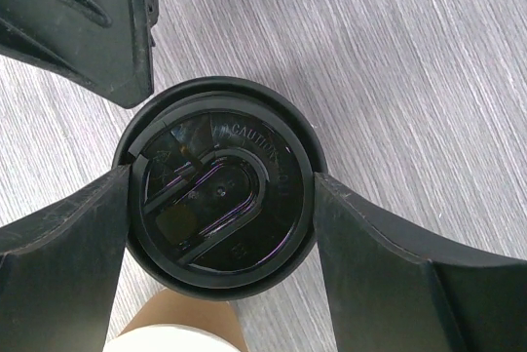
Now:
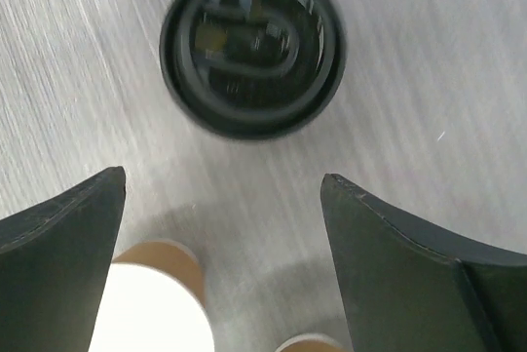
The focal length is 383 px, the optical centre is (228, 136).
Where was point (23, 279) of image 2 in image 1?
on the gripper
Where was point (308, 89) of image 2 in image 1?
[287, 216]
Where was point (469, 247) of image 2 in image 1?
on the gripper
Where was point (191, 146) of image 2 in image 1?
hidden
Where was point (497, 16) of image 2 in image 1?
[489, 81]
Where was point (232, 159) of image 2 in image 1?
hidden
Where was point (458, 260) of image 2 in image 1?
on the gripper
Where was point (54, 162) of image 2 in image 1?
hidden
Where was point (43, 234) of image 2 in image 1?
on the gripper
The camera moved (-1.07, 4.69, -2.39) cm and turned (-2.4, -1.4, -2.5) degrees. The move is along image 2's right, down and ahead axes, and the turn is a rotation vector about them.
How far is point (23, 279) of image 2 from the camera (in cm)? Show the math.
Match in image 1: it moves with the camera, so can't triangulate
Estimated depth ≈ 7.8 cm
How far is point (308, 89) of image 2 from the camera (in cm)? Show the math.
Match in image 1: (287, 216)
Lens distortion: small
With the camera's turn undone = (287, 216) rotated by (2.4, 1.4, 2.5) degrees = (293, 202)
Shift in y = 202 - 89 = 113 px
Pixels from centre = 202 - 136 = 66 px
Depth = (focal length * move down - pixels from centre * move ahead) / shift = (383 * 4.69 - 66 * (-2.39)) / 113 = (1796.27 - (-157.74)) / 113 = 1954.01 / 113 = 17.3 cm
